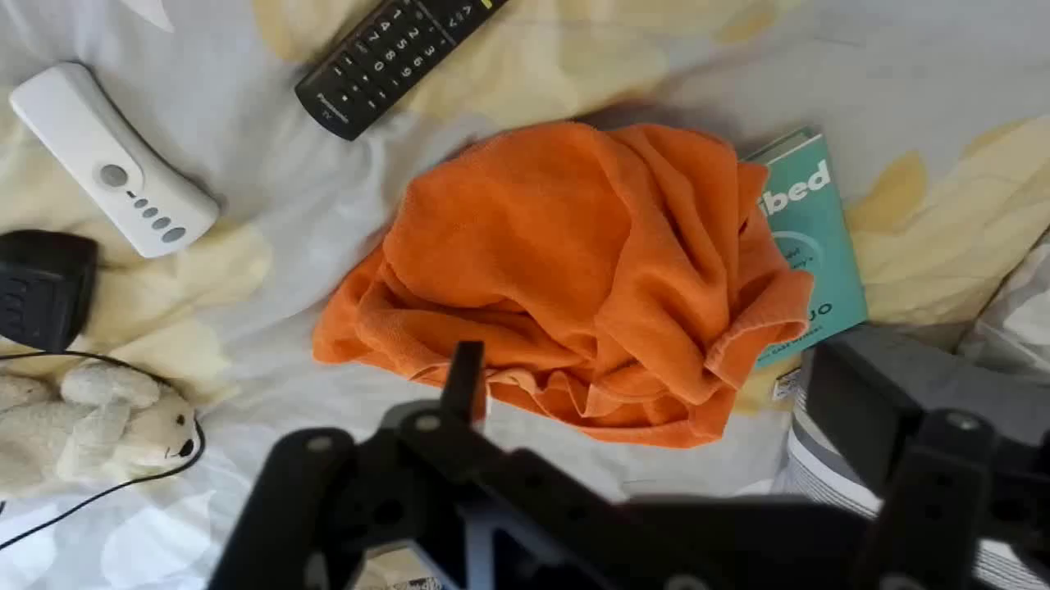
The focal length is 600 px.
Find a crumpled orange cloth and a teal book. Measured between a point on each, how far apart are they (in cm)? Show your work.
Crumpled orange cloth: at (542, 229), depth ~ 42.2 cm
Teal book: at (809, 238), depth ~ 54.1 cm
Difference in the image plane ~ 24.2 cm
Depth difference = 54.1 - 42.2 = 11.9 cm
Straight-line distance = sqrt(difference in the image plane**2 + depth difference**2) = sqrt(24.2**2 + 11.9**2) = 27.0 cm
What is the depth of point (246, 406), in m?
0.577
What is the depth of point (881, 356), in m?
0.602
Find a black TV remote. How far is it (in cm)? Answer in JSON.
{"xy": [394, 65], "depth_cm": 39.4}
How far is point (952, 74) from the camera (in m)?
0.485
